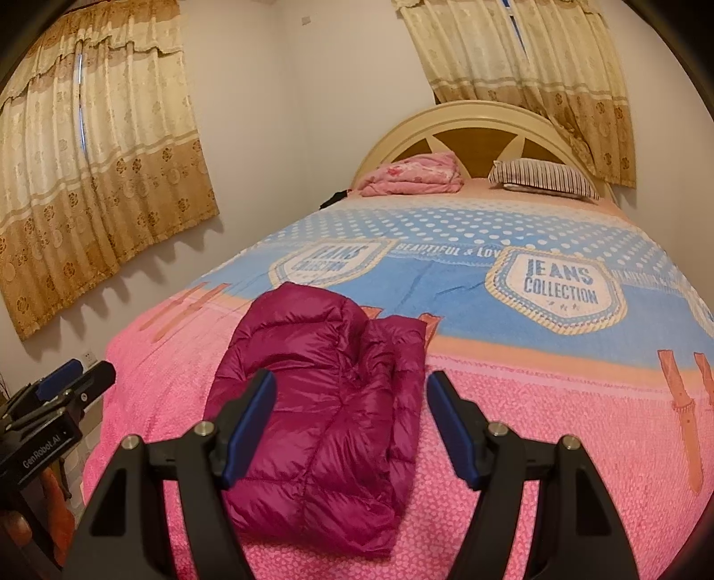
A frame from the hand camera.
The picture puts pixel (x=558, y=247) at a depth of fifty-six centimetres.
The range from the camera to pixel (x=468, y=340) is thirty-seven centimetres.
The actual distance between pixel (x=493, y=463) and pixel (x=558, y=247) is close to seventy-five centimetres.
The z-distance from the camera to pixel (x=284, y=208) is two hundred ten centimetres.
